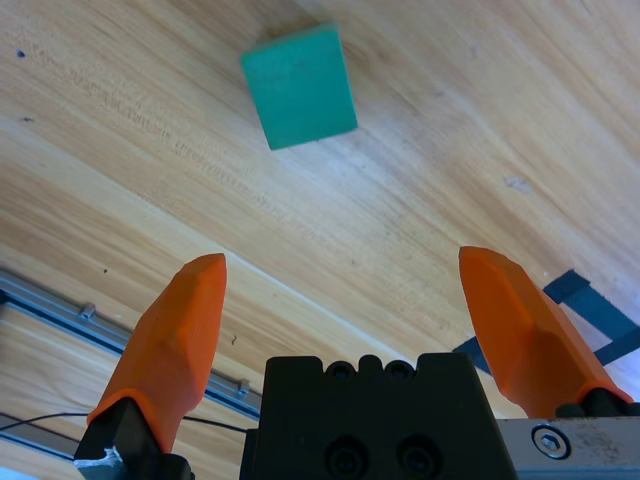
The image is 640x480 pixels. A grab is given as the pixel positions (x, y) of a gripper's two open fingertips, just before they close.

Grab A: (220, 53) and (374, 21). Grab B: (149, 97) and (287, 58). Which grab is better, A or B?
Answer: A

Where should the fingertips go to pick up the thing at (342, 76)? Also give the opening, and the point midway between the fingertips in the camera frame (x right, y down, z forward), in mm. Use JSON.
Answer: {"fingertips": [[243, 96], [371, 61]], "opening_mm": 63, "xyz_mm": [-6, -78, 186]}

